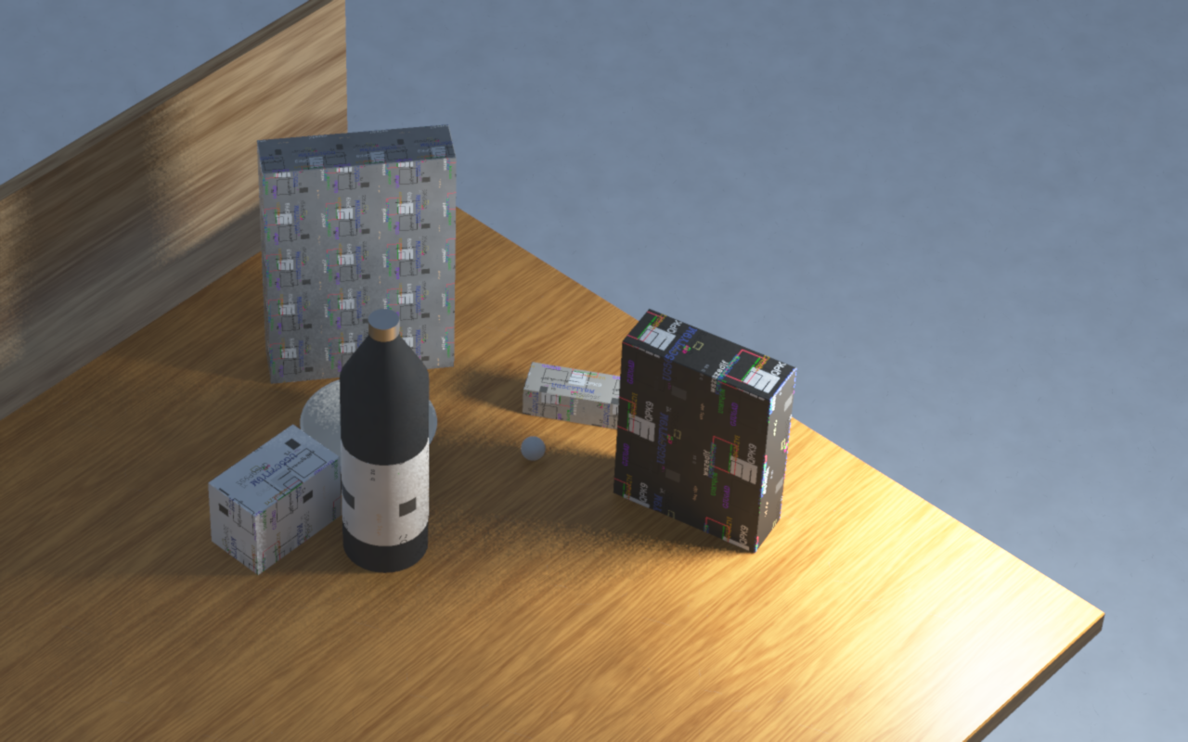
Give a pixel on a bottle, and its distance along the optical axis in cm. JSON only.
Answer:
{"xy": [384, 450], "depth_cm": 323.7}

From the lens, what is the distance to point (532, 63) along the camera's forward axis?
16.702 ft

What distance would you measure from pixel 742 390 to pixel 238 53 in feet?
2.511

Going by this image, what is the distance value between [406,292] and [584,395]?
219 mm

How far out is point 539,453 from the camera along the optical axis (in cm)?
347.0

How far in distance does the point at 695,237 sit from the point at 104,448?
1.514 m

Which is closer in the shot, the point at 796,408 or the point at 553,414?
the point at 553,414

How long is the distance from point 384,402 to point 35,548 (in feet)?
1.416

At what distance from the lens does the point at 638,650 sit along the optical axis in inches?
129.67

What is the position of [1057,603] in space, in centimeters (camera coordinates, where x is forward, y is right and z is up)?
(336.2, 47.4, -23.8)

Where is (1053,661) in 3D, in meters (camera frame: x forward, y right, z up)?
(3.309, 0.463, -0.293)

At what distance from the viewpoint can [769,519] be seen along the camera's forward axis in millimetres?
3400

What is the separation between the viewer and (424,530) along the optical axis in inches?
132.05

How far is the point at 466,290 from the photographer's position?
3676 mm

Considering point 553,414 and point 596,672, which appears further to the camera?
point 553,414

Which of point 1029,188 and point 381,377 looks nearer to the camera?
point 381,377

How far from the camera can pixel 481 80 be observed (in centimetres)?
505.6

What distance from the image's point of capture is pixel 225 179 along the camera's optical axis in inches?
147.21
